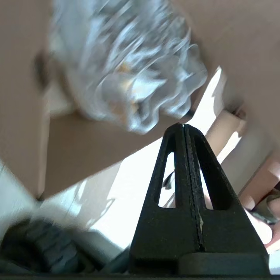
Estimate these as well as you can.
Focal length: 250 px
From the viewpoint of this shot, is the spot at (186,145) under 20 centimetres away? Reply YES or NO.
YES

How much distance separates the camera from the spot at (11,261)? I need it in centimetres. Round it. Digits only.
44

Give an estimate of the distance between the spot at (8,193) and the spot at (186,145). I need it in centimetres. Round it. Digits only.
38

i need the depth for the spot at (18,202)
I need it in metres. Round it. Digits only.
0.44

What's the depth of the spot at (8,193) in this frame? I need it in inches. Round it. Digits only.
16

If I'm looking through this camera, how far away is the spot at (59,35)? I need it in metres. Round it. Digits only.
0.31

